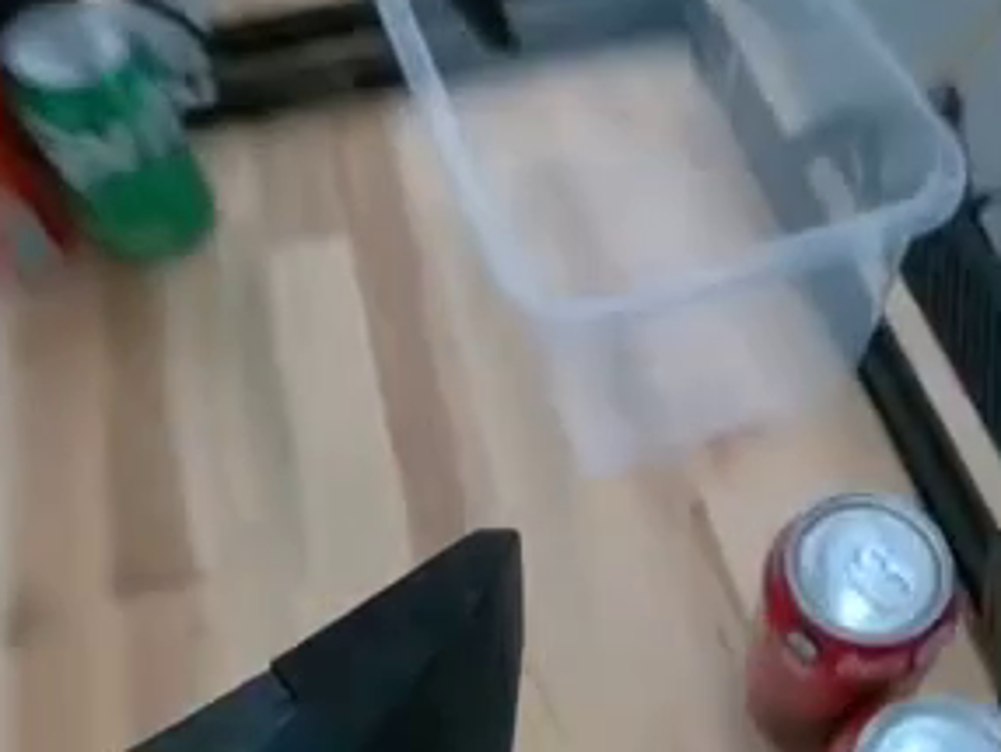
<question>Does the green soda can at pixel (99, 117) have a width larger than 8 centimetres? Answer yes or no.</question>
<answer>No.</answer>
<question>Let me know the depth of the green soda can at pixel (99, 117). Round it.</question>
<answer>The green soda can at pixel (99, 117) lies at roughly 51 centimetres from the camera.</answer>
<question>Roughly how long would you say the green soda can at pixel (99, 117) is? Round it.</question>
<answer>Based on the photo, the length of the green soda can at pixel (99, 117) is estimated at 13 centimetres.</answer>
